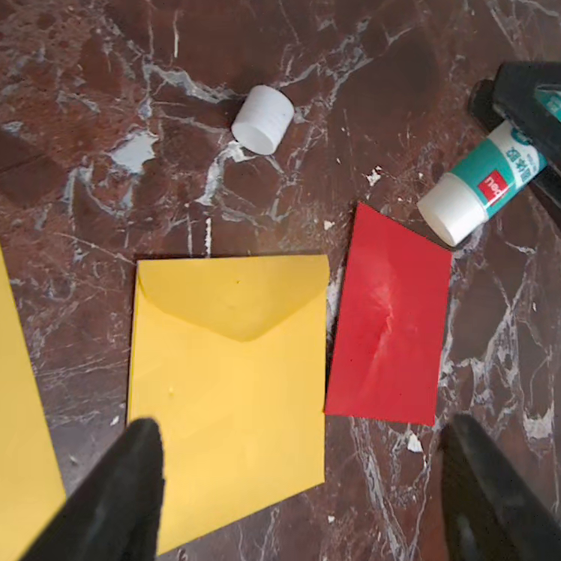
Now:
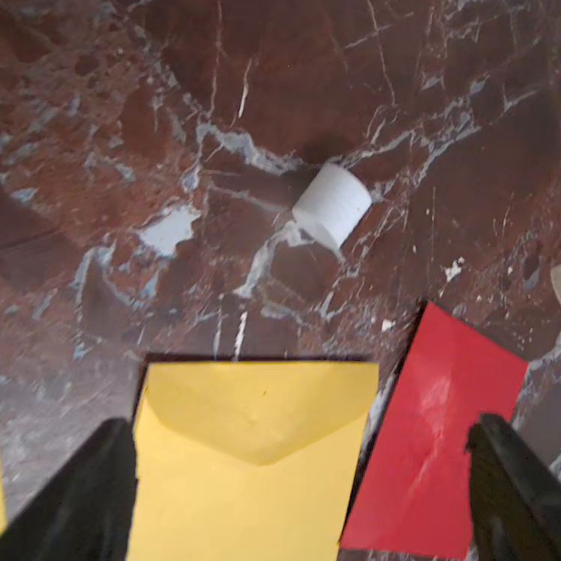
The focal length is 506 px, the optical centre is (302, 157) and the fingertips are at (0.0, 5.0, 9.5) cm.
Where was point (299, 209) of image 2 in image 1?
[237, 127]
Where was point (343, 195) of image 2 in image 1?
[270, 105]
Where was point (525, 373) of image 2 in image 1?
[451, 261]
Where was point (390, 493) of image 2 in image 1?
[358, 367]
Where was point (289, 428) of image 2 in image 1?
[262, 310]
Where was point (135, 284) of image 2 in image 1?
[114, 197]
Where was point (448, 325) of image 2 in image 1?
[380, 222]
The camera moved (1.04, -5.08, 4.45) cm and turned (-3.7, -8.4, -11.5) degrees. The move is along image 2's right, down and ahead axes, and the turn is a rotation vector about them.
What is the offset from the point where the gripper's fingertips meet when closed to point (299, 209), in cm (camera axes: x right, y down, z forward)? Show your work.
In image 1: (237, 127)
Lens distortion: small
Corrected for the turn = (237, 127) rotated by (3.7, 8.4, 11.5) degrees = (321, 90)
Parallax in y = 90 - 209 = -119 px
Pixels from centre = 90 - 157 = -67 px
Depth = (focal length × move down - pixels from centre × move ahead) / parallax = (506 × (-5.08) - (-67) × 4.45) / (-119) = (-2570.48 - (-298.15)) / (-119) = -2272.33 / (-119) = 19.1 cm
Right of the camera = (x - centre x) × depth / focal length = (299 - 302) × 19.1 / 506 = -0.1 cm
Down from the camera = (y - centre y) × depth / focal length = (209 - 157) × 19.1 / 506 = 2.0 cm
Offset = (right, down, depth) - fingertips = (-0.1, 2.0, 19.1) - (0.0, 5.0, 9.5) = (-0.1, -3.0, 9.6) cm
Between the fingers? no
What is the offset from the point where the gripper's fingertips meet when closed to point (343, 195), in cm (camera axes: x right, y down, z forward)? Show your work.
In image 1: (270, 105)
Lens distortion: small
Corrected for the turn = (270, 105) rotated by (3.7, 8.4, 11.5) degrees = (358, 74)
Parallax in y = 74 - 195 = -121 px
Pixels from centre = 74 - 157 = -83 px
Depth = (focal length × move down - pixels from centre × move ahead) / parallax = (506 × (-5.08) - (-83) × 4.45) / (-121) = (-2570.48 - (-369.35)) / (-121) = -2201.13 / (-121) = 18.2 cm
Right of the camera = (x - centre x) × depth / focal length = (343 - 302) × 18.2 / 506 = 1.5 cm
Down from the camera = (y - centre y) × depth / focal length = (195 - 157) × 18.2 / 506 = 1.4 cm
Offset = (right, down, depth) - fingertips = (1.5, 1.4, 18.2) - (0.0, 5.0, 9.5) = (1.5, -3.6, 8.7) cm
Between the fingers? no
